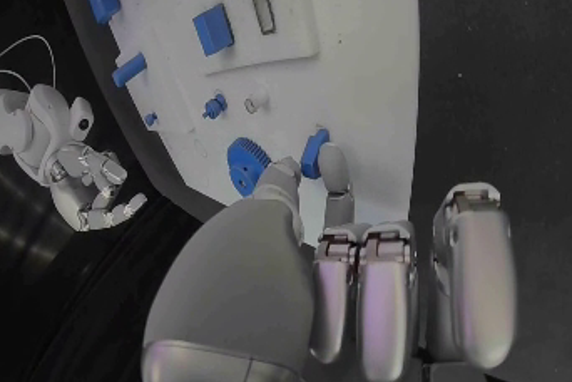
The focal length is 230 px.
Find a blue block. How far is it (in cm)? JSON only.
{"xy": [213, 25], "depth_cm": 11.3}
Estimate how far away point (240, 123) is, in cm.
19.0
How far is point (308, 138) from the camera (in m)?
0.141
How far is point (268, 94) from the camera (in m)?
0.151
